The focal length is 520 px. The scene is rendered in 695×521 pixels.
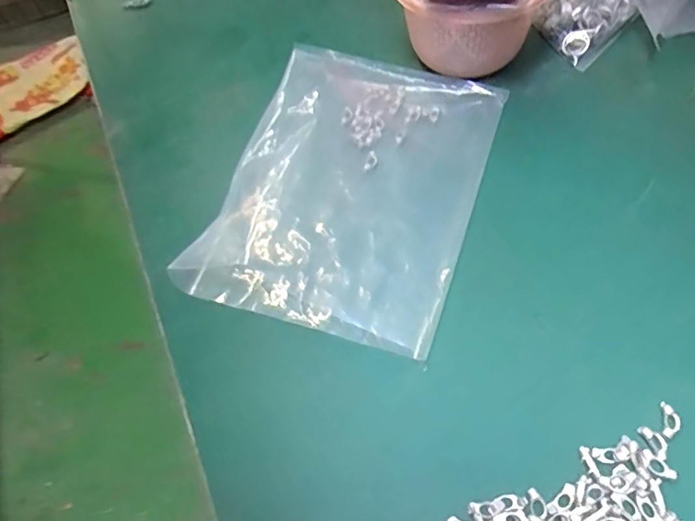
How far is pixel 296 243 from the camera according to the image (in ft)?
1.393

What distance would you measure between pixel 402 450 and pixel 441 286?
0.121 metres

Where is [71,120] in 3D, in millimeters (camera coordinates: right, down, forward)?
(-932, -474, 1811)

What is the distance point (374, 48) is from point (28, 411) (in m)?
1.108

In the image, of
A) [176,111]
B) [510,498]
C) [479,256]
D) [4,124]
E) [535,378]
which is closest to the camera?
[510,498]

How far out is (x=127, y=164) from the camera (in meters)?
0.503

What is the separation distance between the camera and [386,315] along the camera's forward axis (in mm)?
379

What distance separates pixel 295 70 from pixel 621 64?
1.068 ft

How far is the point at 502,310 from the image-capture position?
0.370 m

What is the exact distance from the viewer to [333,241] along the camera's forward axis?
424 millimetres

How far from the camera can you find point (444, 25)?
0.454 m

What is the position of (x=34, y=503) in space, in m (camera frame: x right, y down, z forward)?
(-0.625, 0.488, 1.073)

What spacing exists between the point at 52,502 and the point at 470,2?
116.9 centimetres

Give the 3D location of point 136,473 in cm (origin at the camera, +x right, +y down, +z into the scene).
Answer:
(-42.3, 42.8, 106.8)

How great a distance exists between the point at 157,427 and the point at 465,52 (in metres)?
0.961

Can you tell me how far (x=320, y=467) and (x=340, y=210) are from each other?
0.208 metres

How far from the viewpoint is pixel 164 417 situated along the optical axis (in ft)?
3.609

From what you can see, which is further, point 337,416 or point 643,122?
point 643,122

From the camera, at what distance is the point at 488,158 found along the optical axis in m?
0.448

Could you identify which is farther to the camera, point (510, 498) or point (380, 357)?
point (380, 357)

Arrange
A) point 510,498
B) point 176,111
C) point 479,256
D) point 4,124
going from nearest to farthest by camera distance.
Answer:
point 510,498
point 479,256
point 176,111
point 4,124

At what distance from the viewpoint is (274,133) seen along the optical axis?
43.5 centimetres

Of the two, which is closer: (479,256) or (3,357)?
(479,256)
